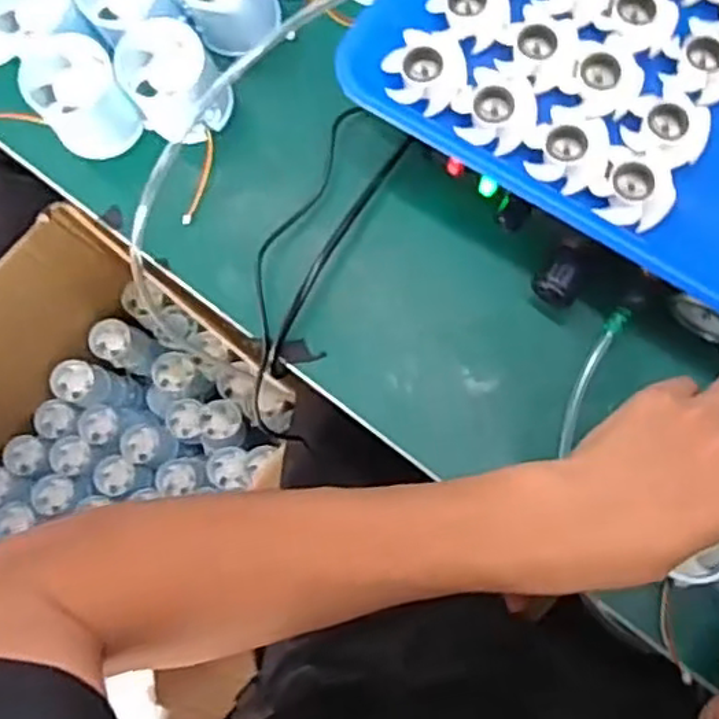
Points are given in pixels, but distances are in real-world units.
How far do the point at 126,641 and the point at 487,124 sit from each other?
0.988 ft

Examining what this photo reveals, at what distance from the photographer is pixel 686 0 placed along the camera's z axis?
1.389ft

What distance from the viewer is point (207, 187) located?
51.3cm

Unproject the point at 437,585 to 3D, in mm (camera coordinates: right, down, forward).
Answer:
(35, 96, 334)

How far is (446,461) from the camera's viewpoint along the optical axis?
46.1 centimetres

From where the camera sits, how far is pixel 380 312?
488 mm

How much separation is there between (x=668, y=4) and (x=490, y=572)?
0.320m

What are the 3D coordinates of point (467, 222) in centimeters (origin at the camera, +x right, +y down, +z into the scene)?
(7.0, -8.5, 48.4)

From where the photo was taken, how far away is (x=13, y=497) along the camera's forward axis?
1104 millimetres

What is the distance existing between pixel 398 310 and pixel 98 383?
2.259 feet

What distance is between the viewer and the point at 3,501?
3.608ft

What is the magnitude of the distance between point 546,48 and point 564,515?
254 mm

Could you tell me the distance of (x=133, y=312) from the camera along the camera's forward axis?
1064mm

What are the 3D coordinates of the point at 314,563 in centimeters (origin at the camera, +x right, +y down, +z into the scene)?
(-1.6, 8.8, 34.5)

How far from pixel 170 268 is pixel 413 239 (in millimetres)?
151

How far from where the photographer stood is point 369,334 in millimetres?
487

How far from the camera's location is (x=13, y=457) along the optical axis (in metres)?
1.095

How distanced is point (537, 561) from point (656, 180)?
0.207m
